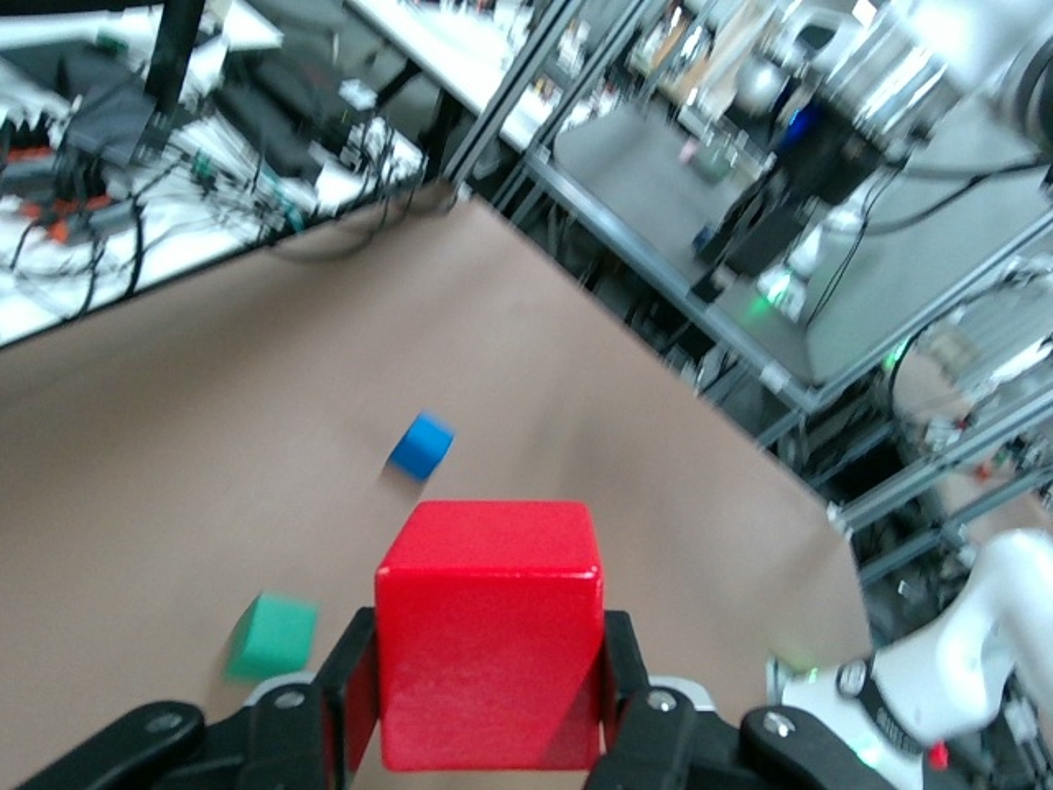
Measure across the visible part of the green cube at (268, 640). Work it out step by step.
True size: about 6.7 cm
Edges: (232, 633), (310, 650)
Apparent size = sqrt((310 - 232)^2 + (650 - 633)^2) = 80 px
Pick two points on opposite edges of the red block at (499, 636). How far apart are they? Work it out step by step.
True size: about 5.0 cm
Edges: (377, 636), (603, 636)
Apparent size = 603 - 377 = 226 px
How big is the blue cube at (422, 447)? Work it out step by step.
True size: about 6.9 cm
Edges: (406, 471), (440, 422)
Apparent size = sqrt((440 - 406)^2 + (471 - 422)^2) = 60 px
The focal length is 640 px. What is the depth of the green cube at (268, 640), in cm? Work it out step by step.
Depth = focal length * true size / apparent size = 640 * 6.7 / 80 = 53.6 cm
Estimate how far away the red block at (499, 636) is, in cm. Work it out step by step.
Depth = focal length * true size / apparent size = 640 * 5.0 / 226 = 14.2 cm
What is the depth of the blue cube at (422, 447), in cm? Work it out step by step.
Depth = focal length * true size / apparent size = 640 * 6.9 / 60 = 73.6 cm
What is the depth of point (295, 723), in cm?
10.7
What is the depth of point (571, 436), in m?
1.014
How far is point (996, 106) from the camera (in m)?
0.456
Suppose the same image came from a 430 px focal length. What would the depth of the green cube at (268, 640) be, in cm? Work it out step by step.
Depth = focal length * true size / apparent size = 430 * 6.7 / 80 = 36.0 cm
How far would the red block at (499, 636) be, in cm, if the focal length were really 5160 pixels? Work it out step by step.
Depth = focal length * true size / apparent size = 5160 * 5.0 / 226 = 114.2 cm
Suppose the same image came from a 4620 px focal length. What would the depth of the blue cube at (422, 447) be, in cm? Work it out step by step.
Depth = focal length * true size / apparent size = 4620 * 6.9 / 60 = 531.3 cm
